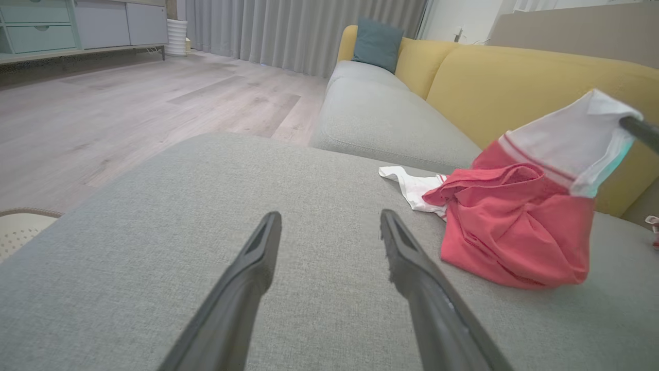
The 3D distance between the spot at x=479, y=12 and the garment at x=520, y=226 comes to 2185 millimeters.
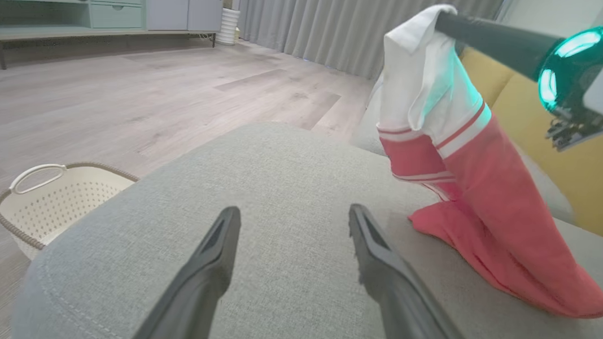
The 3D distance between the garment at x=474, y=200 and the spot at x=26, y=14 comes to 2292 millimeters.
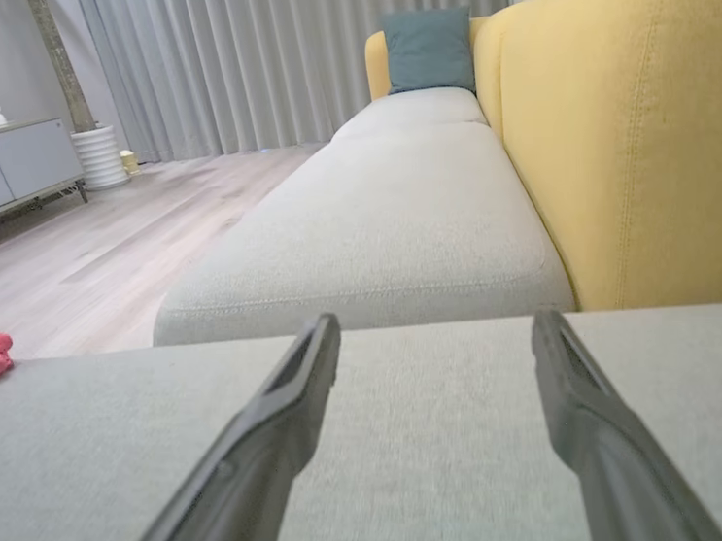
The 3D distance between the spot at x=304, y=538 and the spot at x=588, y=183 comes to 463 millimeters.
